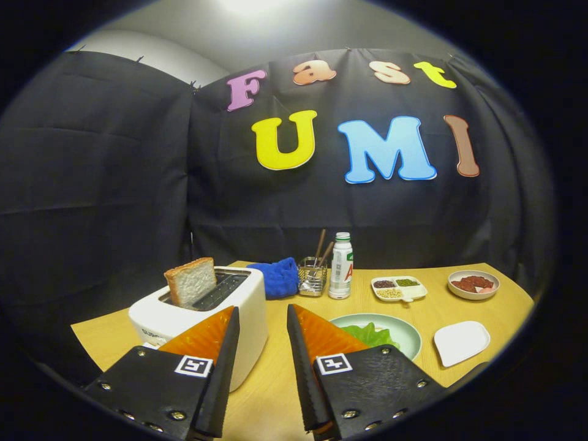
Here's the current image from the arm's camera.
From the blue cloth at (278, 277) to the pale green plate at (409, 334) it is 37.4 centimeters.
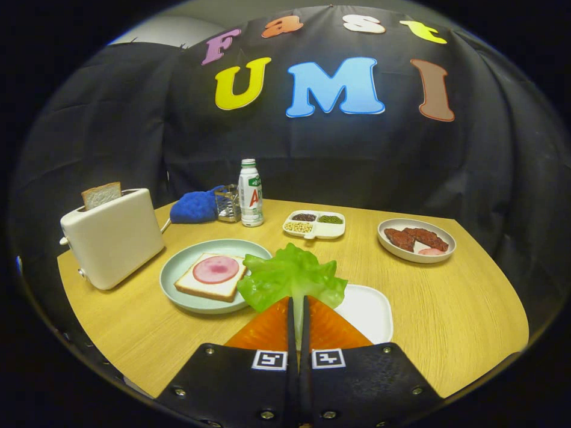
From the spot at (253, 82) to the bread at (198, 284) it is 86.7 centimeters.
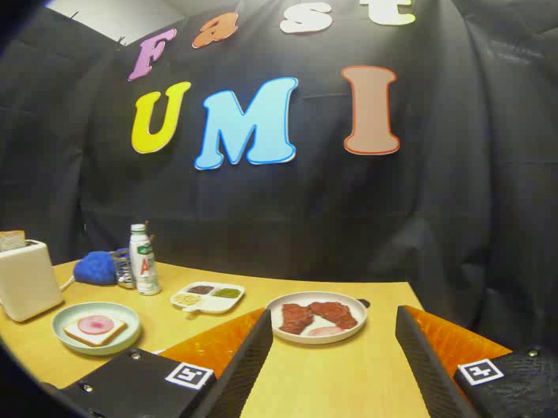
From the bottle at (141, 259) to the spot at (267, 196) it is 39.7 centimeters.
